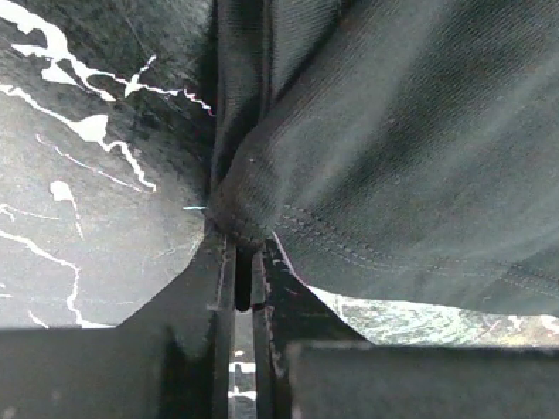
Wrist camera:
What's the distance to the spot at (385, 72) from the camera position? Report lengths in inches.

5.1 inches or so.

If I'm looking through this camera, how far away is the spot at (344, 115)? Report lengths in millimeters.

Roughly 132 millimeters from the viewpoint.

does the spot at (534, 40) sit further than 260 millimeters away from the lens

No

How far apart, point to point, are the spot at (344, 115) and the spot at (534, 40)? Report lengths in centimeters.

About 4.7 centimeters apart.

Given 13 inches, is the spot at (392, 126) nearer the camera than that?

Yes

